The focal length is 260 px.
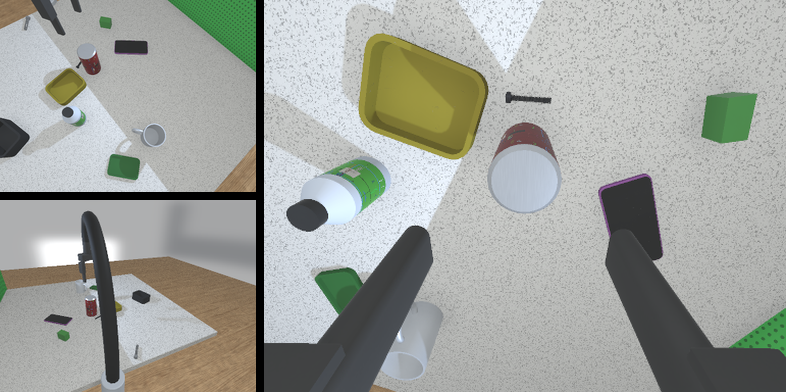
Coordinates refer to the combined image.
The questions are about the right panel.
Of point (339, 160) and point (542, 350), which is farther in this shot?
point (542, 350)

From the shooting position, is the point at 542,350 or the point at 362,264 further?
the point at 542,350

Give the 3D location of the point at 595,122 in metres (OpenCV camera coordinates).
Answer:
(0.089, -0.093, 0.319)

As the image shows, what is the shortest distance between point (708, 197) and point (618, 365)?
0.39 metres

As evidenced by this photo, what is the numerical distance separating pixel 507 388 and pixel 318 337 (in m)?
0.40

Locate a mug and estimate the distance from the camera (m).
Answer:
(414, 342), 0.385 m

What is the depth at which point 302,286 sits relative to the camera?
1.439 feet

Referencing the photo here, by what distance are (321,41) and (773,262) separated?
69.6cm

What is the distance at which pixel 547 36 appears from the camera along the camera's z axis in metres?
0.28

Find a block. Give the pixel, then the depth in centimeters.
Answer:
(728,116), 28.0 centimeters

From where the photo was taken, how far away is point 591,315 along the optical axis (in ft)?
1.52

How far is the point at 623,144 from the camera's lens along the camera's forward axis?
1.085ft

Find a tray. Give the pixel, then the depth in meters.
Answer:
(420, 97), 0.306 meters

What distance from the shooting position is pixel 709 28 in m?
0.28

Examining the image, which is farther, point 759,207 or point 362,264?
point 362,264

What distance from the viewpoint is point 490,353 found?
509mm

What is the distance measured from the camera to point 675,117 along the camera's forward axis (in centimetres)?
31.6

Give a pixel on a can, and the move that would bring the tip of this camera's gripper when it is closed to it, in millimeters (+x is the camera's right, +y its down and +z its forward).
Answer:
(524, 170), offset (2, -45, 105)

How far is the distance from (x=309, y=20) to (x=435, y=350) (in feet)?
1.80

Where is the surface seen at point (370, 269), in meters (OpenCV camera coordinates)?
(-0.256, 0.122, 0.422)

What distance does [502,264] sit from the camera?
0.41 metres

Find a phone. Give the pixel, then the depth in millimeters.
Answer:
[633, 211], 363 millimeters

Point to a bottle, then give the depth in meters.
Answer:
[340,194], 0.268 meters
